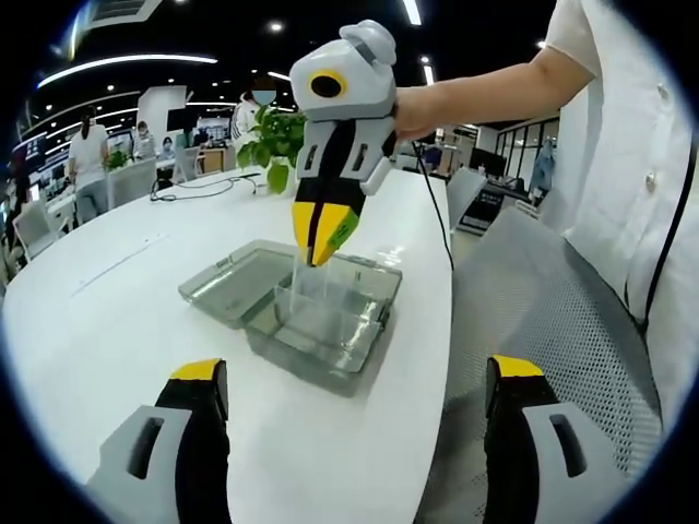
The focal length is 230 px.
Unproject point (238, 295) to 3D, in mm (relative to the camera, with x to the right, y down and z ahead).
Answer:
(-134, 40, 240)

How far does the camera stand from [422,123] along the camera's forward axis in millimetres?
197

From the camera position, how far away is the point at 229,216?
51.4cm

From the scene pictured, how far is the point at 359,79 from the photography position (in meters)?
0.124

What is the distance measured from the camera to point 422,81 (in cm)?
351.2

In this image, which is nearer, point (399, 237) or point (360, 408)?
point (360, 408)

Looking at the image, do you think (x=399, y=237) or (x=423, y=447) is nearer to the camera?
(x=423, y=447)

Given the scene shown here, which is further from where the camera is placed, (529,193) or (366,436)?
(529,193)

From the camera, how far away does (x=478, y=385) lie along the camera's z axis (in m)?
0.184

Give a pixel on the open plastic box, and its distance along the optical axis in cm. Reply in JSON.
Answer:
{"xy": [318, 366], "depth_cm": 16.3}

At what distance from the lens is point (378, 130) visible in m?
0.162

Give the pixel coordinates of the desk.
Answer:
(132, 317)

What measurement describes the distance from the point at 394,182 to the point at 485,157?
2488mm

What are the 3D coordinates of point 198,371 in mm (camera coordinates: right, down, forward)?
(-71, 50, 77)

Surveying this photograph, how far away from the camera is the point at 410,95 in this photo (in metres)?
0.176

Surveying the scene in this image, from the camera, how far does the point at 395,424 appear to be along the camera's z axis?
0.157 meters

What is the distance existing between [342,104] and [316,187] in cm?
7.2

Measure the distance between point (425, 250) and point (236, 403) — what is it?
42.6cm

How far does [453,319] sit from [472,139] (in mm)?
6120
